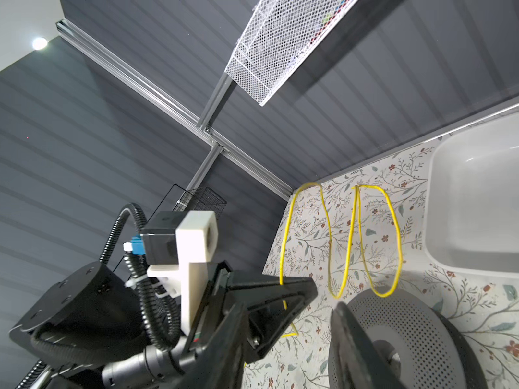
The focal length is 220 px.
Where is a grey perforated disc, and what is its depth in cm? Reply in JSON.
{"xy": [397, 320], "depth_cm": 31.7}
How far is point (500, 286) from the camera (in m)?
0.300
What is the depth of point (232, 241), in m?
0.854
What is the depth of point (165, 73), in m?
0.724
